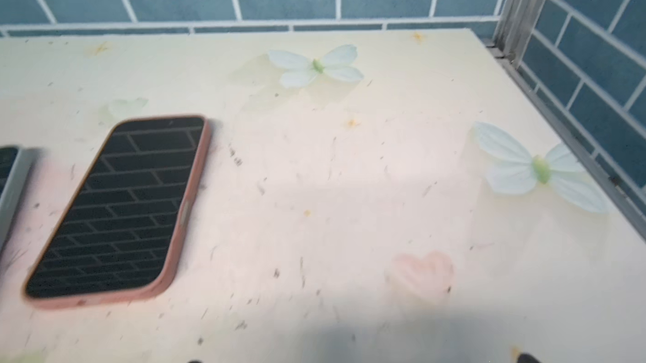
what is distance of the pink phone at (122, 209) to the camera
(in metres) Its depth is about 0.202 metres.
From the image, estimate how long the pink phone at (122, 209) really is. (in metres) I'd put the pink phone at (122, 209) at 0.151 metres.
